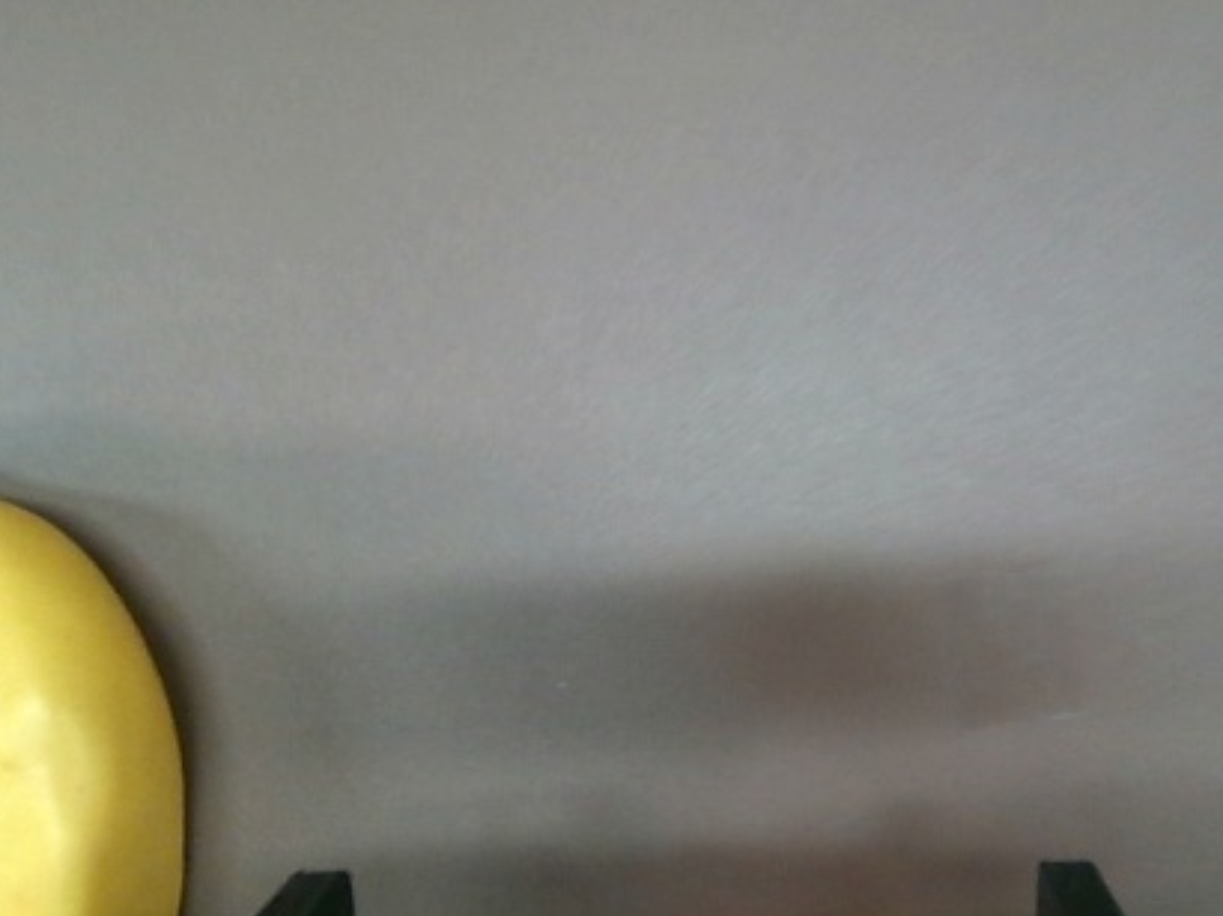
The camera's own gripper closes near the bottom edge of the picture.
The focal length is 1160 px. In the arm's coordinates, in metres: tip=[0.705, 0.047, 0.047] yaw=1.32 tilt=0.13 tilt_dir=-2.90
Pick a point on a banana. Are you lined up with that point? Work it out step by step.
Banana: at (34, 726)
Going straight down, the gripper lands at: (741, 787)
Gap right in the picture ≈ -0.123 m
Gap up in the picture ≈ 0.017 m
Picture right, in the arm's axes = (cos(yaw), sin(yaw)) = (cos(1.32), sin(1.32)) = (0.248, 0.969)
Picture up, in the arm's axes = (-sin(yaw), cos(yaw)) = (-0.969, 0.248)
Move = gap right · picture right + gap up · picture up = -0.123 · (0.248, 0.969) + 0.017 · (-0.969, 0.248) = (-0.047, -0.115) m
Goal = tip + move = (0.705, 0.047) + (-0.047, -0.115) = (0.658, -0.068) m
Length of the move = √((-0.047)² + (-0.115)²) = 0.124 m
Lined up (within 0.02 m)? 0.124 ≥ 0.02, so no
